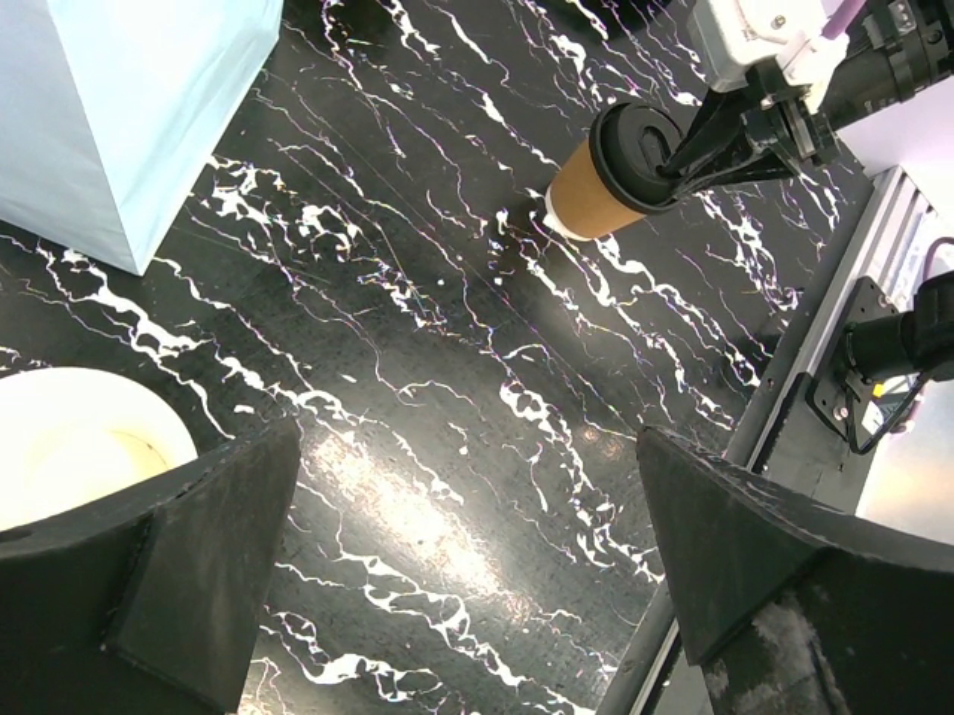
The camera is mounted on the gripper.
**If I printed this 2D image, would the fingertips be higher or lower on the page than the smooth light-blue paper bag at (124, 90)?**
lower

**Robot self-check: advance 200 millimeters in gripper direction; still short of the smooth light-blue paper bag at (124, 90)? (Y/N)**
N

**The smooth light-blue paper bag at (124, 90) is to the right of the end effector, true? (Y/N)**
N

